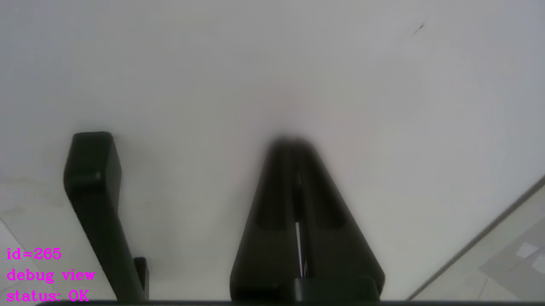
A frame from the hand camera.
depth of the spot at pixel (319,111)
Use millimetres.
126
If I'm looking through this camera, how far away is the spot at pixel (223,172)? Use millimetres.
128
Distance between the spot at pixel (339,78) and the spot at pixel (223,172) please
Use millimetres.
67
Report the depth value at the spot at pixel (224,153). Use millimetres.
122
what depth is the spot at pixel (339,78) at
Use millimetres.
120
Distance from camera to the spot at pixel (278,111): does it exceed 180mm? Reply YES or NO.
NO
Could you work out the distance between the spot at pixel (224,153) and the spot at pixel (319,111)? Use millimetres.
47
